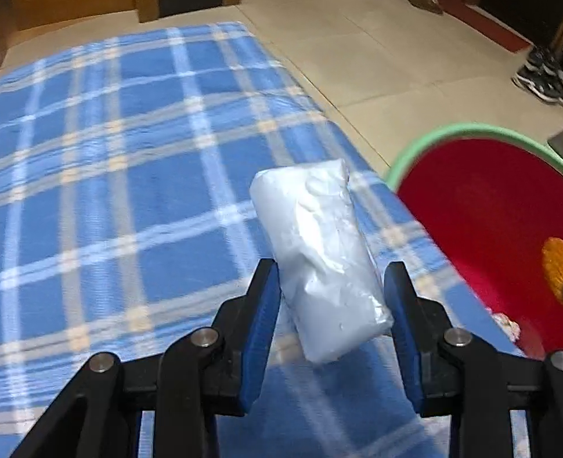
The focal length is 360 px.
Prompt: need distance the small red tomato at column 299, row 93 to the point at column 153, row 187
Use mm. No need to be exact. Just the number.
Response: no small red tomato in view

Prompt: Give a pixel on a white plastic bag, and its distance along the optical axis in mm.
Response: column 320, row 252, 118 mm

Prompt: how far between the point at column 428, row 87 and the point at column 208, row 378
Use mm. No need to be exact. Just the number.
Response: 1480

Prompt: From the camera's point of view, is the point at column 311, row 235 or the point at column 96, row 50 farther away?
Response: point at column 96, row 50

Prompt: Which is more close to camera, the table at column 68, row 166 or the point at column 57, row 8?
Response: table at column 68, row 166

